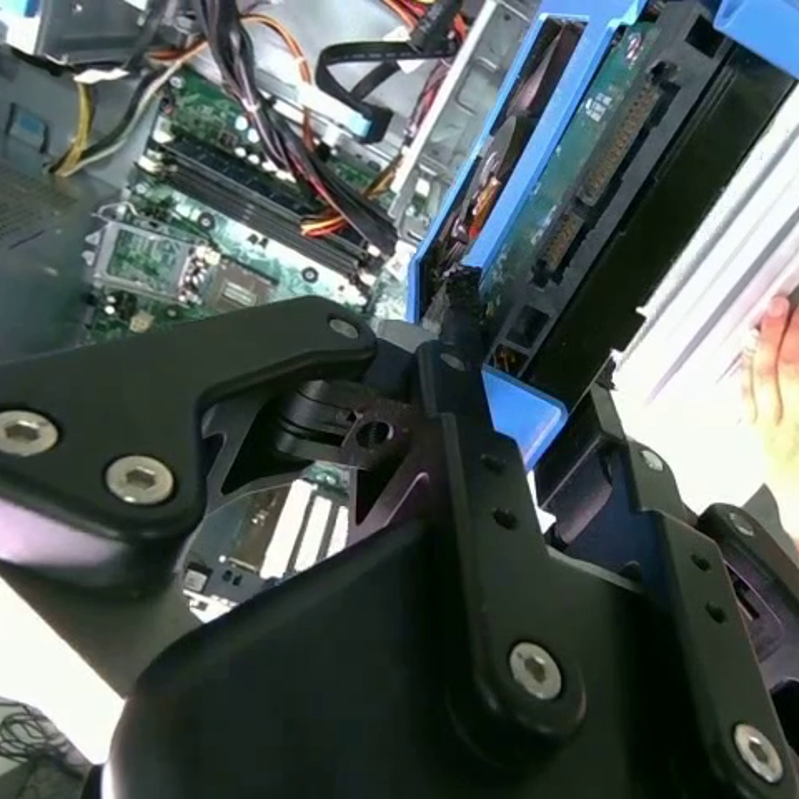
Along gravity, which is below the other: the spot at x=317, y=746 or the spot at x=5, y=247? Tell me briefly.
The spot at x=5, y=247 is lower.
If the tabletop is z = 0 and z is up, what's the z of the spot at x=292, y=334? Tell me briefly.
It's 355 millimetres up.
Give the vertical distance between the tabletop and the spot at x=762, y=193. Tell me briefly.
Its height is 0 millimetres.
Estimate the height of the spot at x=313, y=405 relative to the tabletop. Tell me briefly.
It's 357 millimetres up.
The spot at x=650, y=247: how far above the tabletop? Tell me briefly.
It's 334 millimetres up.
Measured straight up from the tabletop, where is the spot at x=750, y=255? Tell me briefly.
Its height is 0 millimetres.
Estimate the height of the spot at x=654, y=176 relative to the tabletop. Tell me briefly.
It's 333 millimetres up.
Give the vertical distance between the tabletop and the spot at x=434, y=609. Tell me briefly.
It's 396 millimetres up.
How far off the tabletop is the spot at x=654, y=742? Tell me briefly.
It's 405 millimetres up.
